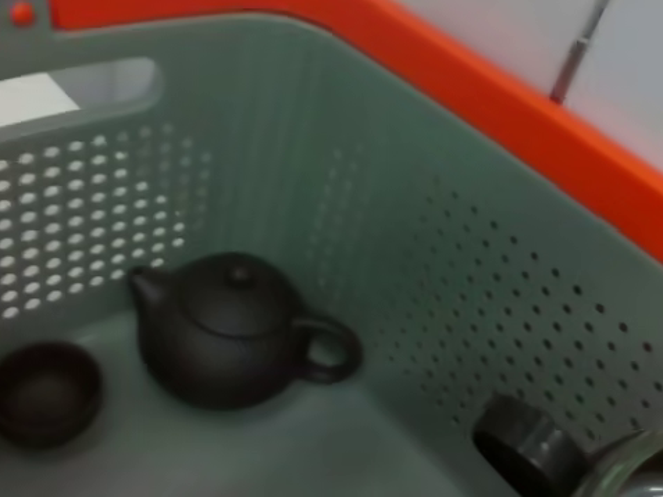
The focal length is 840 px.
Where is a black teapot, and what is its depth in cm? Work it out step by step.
Position in the image: (225, 329)
Opposite edges: (139, 346), (319, 316)
Span in the image = sqrt((319 - 139)^2 + (346 - 316)^2) = 182 px
Real span: about 8.4 cm
Depth = focal length * real span / span in the image = 840 * 8.4 / 182 = 38.8 cm
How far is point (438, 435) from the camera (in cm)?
38.6
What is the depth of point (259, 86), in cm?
37.2
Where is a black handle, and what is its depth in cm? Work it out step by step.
Position in the image: (318, 372)
Opposite edges: (324, 317), (333, 383)
Span in the image = sqrt((333 - 324)^2 + (383 - 317)^2) = 67 px
Real span: about 3.4 cm
Depth = focal length * real span / span in the image = 840 * 3.4 / 67 = 42.6 cm
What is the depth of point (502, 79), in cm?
30.9
